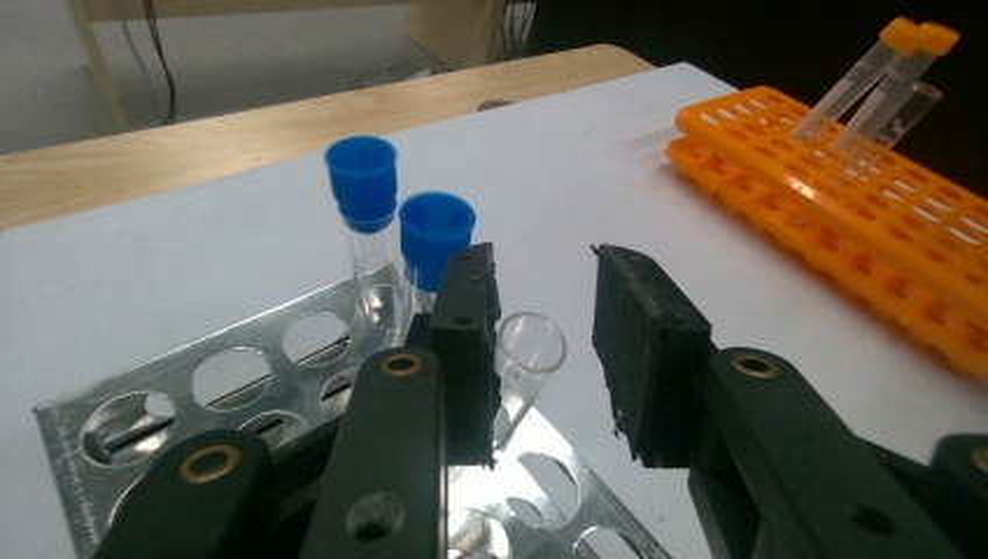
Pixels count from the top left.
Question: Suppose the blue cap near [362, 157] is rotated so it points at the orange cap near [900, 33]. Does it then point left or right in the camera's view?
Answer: right

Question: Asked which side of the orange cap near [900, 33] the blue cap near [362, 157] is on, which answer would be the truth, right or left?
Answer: left

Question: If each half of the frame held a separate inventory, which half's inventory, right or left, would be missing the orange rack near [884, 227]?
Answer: left

